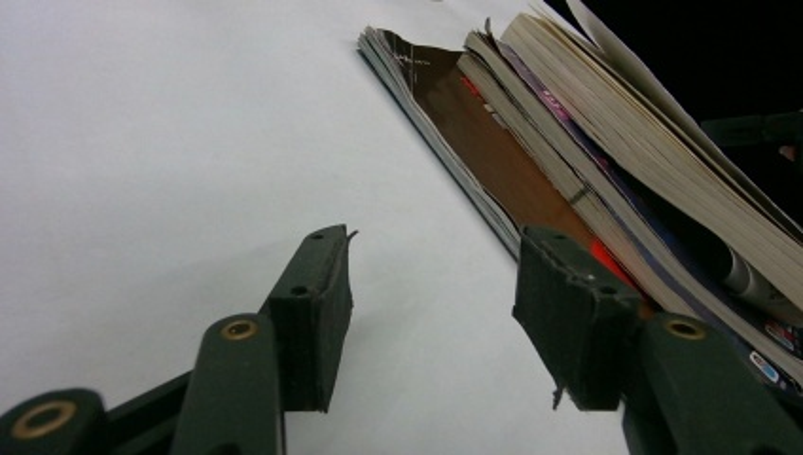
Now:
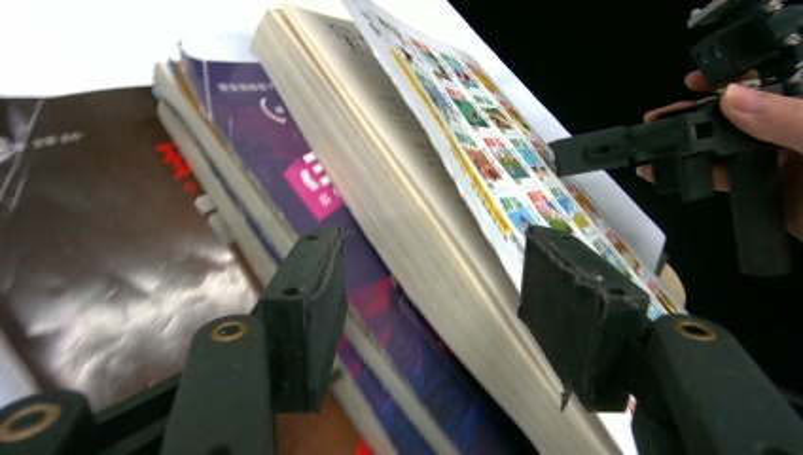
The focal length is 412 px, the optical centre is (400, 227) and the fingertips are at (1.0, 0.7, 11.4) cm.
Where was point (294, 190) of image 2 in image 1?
[545, 105]
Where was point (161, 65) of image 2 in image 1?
[471, 33]
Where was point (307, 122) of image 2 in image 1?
[546, 74]
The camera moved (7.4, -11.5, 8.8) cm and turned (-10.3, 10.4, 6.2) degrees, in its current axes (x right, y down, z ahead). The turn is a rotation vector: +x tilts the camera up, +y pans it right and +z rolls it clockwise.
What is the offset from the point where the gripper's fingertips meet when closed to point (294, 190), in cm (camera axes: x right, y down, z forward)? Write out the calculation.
Match in image 1: (545, 105)
Lens distortion: small
Corrected for the turn = (545, 105) rotated by (10.3, -10.4, -6.2) degrees = (454, 15)
Disparity in y = 15 − 190 = -175 px
Pixels from centre = 15 − 227 = -212 px
Depth = (focal length × move down − pixels from centre × move ahead) ÷ disparity = (412 × (-11.5) − (-212) × 8.8) ÷ (-175) = (-4738 − (-1865.6)) ÷ (-175) = -2872.4 ÷ (-175) = 16.4 cm
Right of the camera = (x − centre x) × depth ÷ focal length = (294 − 400) × 16.4 ÷ 412 = -4.2 cm
Down from the camera = (y − centre y) × depth ÷ focal length = (190 − 227) × 16.4 ÷ 412 = -1.5 cm
Offset = (right, down, depth) − fingertips = (-4.2, -1.5, 16.4) − (1.0, 0.7, 11.4) = (-5.2, -2.2, 5.0) cm
Between the fingers? no
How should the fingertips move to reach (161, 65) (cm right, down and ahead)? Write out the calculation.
Match in image 1: (471, 33)
Lens distortion: small
Corrected for the turn = (471, 33) rotated by (10.3, -10.4, -6.2) degrees = (371, -67)
Disparity in x = 371 − 161 = 210 px
Pixels from centre = 371 − 400 = -29 px
Depth = (focal length × move right − pixels from centre × move ahead) ÷ disparity = (412 × 7.4 − (-29) × 8.8) ÷ 210 = (3048.8 − (-255.2)) ÷ 210 = 3304 ÷ 210 = 15.7 cm
Right of the camera ≈ -9.2 cm
Down from the camera ≈ -6.3 cm
Offset = (right, down, depth) − fingertips = (-9.2, -6.3, 15.7) − (1.0, 0.7, 11.4) = (-10.2, -7.0, 4.3) cm
Between the fingers? no
